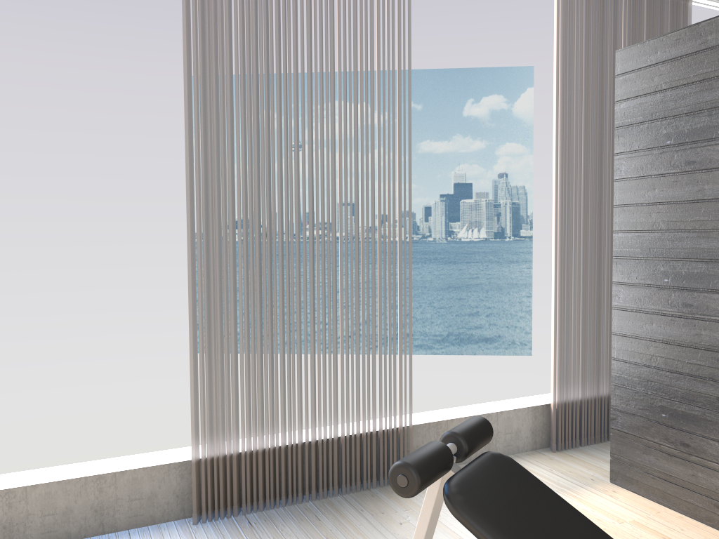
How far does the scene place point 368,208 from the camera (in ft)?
9.85

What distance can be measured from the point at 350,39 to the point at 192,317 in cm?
147

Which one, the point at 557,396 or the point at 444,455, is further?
the point at 557,396

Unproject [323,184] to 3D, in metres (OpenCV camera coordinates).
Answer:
(-0.17, -0.39, 2.90)

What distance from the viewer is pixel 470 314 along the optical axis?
3219 cm

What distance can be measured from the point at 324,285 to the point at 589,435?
6.33 ft

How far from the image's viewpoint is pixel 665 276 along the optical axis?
2817 millimetres

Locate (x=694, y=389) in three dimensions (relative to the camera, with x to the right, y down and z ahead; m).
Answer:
(1.45, 0.52, 2.70)

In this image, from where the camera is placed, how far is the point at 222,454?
2.76m

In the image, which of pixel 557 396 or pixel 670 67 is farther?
pixel 557 396

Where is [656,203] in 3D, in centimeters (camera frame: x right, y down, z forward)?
(136, -30, 285)

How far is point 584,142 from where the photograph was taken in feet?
11.8

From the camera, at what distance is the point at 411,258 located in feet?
10.2

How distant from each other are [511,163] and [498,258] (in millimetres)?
4888

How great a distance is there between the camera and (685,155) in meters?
2.71

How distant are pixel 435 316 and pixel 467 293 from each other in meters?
2.00

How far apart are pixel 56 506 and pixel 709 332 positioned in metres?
2.81

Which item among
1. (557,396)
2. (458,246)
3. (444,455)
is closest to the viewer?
(444,455)

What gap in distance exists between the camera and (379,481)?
10.2ft

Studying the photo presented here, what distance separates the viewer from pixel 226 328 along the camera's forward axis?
8.95 ft

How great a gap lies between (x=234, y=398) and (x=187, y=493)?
0.48 meters

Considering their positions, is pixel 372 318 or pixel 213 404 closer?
pixel 213 404

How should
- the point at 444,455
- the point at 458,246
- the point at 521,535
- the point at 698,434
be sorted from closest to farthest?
the point at 521,535 → the point at 444,455 → the point at 698,434 → the point at 458,246
